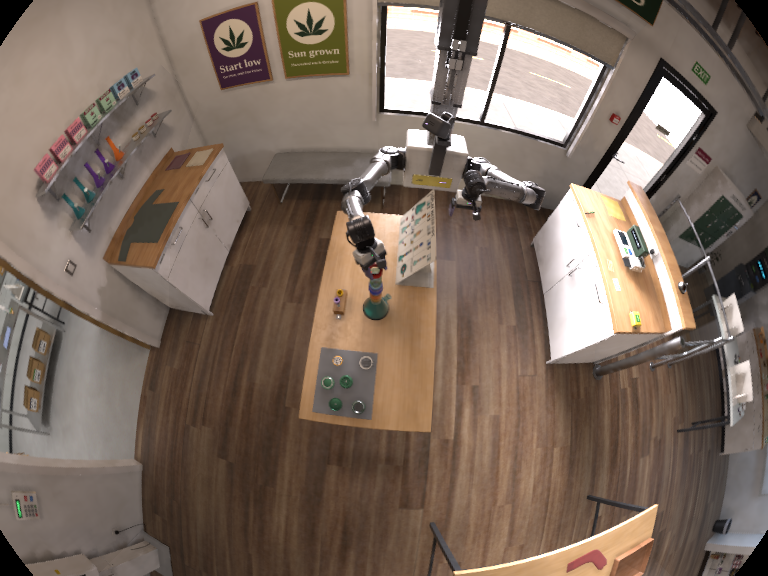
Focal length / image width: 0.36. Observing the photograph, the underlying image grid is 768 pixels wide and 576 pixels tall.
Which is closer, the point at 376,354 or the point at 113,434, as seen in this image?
the point at 376,354

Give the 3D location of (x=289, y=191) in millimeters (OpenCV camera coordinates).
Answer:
(-1022, -1043, 2712)

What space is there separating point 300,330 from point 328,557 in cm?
185.7

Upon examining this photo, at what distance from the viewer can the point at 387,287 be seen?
1.344 meters

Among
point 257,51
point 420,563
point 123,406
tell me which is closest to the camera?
point 420,563

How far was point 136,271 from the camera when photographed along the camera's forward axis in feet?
4.506

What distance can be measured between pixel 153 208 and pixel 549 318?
3.289 meters

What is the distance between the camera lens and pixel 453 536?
1.393 m

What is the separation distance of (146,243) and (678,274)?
12.228ft

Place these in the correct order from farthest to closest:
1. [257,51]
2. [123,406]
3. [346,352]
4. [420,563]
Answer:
[123,406]
[257,51]
[420,563]
[346,352]

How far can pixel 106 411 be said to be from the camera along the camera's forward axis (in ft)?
5.134

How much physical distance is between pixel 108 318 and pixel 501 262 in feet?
11.174

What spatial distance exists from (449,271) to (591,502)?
2.616m

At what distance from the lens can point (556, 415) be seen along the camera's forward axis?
1790mm

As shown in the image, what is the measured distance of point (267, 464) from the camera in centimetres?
160.9

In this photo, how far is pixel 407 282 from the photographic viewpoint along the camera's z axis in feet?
4.448

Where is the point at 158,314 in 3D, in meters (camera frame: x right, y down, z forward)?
(-2.101, 0.247, 1.933)

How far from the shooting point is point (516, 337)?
6.840ft

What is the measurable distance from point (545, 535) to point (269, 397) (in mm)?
2589

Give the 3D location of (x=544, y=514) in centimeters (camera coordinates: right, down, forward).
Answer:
(131.5, 185.6, 141.2)

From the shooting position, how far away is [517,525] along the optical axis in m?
1.395

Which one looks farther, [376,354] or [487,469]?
[487,469]

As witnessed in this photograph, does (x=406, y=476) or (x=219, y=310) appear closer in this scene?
(x=406, y=476)
